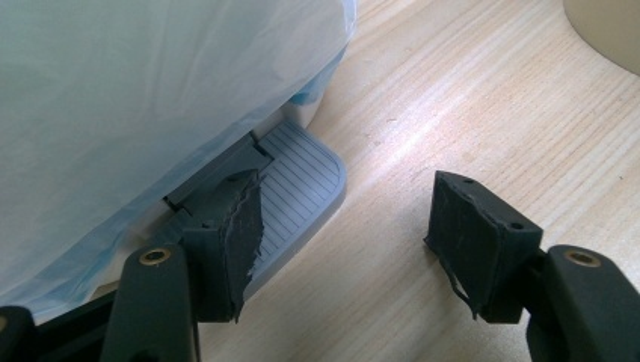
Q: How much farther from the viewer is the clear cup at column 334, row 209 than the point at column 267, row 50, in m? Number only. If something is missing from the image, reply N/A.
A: N/A
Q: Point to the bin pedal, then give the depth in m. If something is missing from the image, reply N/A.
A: column 298, row 184, 0.12m
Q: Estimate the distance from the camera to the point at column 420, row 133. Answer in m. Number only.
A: 0.13
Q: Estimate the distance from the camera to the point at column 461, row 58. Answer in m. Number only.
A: 0.15
